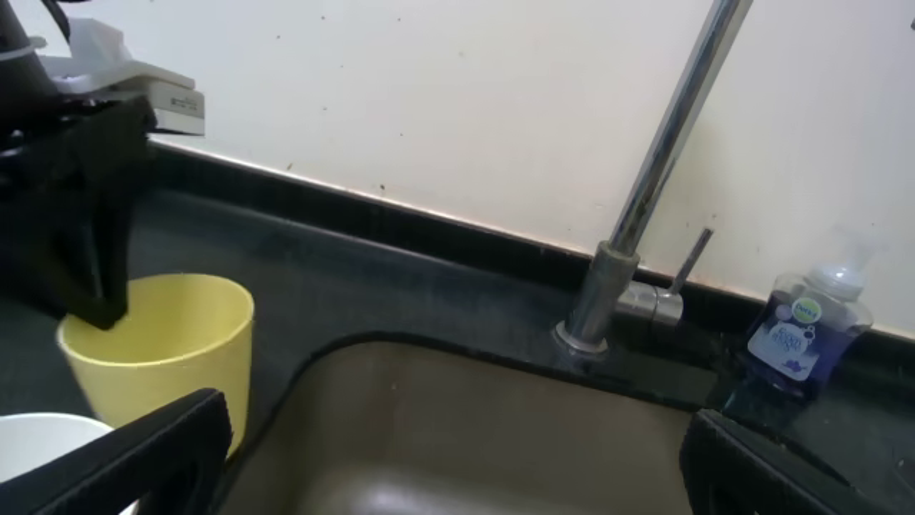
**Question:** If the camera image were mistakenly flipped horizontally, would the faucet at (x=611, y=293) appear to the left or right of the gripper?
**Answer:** Left.

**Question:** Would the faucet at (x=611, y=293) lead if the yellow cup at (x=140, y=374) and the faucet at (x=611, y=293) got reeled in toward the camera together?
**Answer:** No.

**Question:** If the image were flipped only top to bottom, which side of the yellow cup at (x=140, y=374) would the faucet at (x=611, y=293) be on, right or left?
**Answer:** Right.

